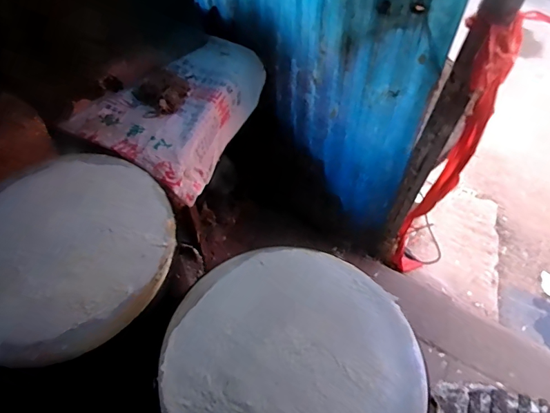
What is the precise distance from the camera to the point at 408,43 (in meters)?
0.876

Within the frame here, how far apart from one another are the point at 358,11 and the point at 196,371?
29.66 inches

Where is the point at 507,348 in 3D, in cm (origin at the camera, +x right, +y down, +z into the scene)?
(78.2, 47.9, 146.8)

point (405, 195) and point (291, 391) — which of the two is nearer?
point (291, 391)

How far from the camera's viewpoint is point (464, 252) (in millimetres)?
1795

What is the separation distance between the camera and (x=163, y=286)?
642 mm

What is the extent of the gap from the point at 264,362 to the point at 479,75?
67.4cm

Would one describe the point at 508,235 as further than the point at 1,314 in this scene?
Yes

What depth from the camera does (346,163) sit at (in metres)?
1.269

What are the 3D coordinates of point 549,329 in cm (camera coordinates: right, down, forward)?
(106.9, 47.9, 170.9)

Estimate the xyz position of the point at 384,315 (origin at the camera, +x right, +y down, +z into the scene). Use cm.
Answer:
(16.7, 16.6, 65.3)

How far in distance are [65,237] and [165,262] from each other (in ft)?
0.568

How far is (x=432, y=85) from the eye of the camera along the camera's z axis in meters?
0.923

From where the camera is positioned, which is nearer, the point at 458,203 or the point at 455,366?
the point at 455,366

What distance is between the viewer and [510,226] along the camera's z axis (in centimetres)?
205.5

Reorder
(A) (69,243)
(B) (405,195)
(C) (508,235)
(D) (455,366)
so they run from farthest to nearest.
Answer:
(C) (508,235)
(D) (455,366)
(B) (405,195)
(A) (69,243)

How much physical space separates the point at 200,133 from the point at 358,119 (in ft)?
1.363

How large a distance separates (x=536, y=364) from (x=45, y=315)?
151.0 cm

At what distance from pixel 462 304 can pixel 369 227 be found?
0.453 meters

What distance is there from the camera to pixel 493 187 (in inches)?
86.47

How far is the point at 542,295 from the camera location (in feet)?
5.984

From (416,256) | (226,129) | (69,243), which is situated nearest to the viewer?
(69,243)

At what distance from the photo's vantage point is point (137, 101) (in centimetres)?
104.5
